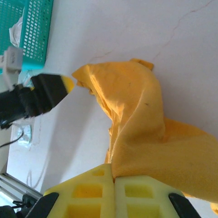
The scene depth at pixel (210, 136) is 28 centimetres.
The distance from the camera to pixel (77, 93) is 50 centimetres.
From the viewpoint of this photo, pixel (1, 94) is 30 centimetres away.
Measured from the camera, pixel (38, 25) is 57 centimetres away.
From the viewpoint, pixel (166, 49) is farther than pixel (66, 185) by approximately 29 centimetres.
The z-distance from the camera to pixel (85, 35) is 50 centimetres.
